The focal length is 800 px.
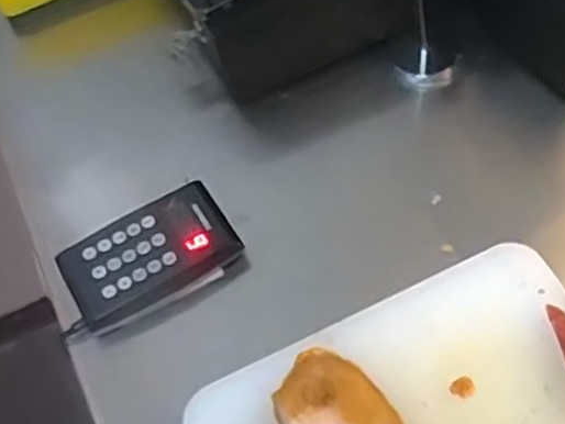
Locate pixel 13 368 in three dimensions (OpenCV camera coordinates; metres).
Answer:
(-0.506, 0.295, 1.551)

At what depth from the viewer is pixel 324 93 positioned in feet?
2.40

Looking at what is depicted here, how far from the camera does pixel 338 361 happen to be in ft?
1.73

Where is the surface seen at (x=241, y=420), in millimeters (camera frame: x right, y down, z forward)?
(-26, 135, 527)

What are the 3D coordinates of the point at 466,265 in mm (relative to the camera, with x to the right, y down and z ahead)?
(133, 38, 571)

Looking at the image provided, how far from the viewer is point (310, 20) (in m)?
0.69

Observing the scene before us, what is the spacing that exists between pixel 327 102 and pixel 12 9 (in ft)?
1.18

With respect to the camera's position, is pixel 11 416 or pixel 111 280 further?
pixel 11 416

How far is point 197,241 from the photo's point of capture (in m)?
0.62

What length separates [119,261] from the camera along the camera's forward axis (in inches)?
24.70

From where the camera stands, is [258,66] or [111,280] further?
[258,66]

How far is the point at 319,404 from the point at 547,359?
0.15m

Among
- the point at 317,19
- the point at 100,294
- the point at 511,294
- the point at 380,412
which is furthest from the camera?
the point at 317,19

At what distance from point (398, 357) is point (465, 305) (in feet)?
0.20

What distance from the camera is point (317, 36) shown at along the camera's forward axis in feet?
2.32

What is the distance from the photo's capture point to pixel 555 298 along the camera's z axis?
54.7cm

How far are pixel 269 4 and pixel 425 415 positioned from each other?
0.36 meters

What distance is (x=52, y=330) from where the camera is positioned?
1.60m

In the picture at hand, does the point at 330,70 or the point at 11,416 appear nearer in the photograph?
the point at 330,70

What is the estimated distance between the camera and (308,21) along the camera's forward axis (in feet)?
2.28

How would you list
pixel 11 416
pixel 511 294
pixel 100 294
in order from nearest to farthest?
1. pixel 511 294
2. pixel 100 294
3. pixel 11 416

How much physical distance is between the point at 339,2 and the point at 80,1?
1.034 ft
